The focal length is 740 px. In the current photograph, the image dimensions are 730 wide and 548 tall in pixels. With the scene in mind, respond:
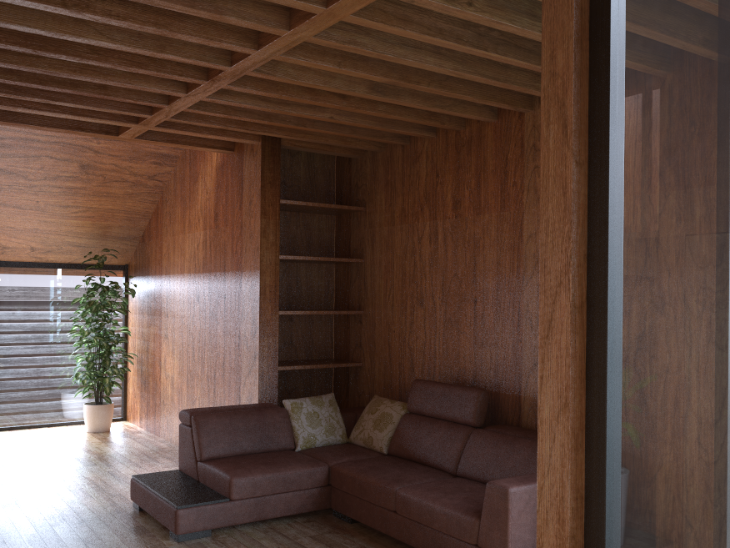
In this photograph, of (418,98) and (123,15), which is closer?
(123,15)

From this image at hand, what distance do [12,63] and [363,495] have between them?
271 centimetres

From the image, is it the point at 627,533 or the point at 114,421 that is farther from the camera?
the point at 114,421

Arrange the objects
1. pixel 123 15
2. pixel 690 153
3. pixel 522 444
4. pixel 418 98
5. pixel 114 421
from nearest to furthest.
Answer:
pixel 690 153 → pixel 123 15 → pixel 522 444 → pixel 418 98 → pixel 114 421

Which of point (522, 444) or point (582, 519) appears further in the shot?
point (522, 444)

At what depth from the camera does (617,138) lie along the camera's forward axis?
172cm

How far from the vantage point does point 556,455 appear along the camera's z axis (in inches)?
68.3

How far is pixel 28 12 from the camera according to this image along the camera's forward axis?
2.91 metres

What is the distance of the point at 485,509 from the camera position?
3.16 m

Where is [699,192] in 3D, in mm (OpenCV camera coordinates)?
(701, -171, 1546)

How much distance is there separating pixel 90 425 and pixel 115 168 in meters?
2.36

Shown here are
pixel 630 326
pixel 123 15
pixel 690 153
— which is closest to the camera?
pixel 690 153

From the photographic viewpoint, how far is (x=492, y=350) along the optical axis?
4.28 meters

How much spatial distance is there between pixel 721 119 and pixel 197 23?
7.07 feet

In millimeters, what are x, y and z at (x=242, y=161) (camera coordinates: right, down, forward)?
(-854, -786, 5204)

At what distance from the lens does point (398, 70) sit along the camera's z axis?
356 centimetres

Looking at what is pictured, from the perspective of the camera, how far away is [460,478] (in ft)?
12.7

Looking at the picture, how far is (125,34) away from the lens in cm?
312

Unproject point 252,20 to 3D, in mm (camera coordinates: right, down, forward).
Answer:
(-424, -958, 2830)

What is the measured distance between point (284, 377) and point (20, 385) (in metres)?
2.96

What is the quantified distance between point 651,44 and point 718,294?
58 centimetres

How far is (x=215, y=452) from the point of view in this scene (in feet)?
14.1
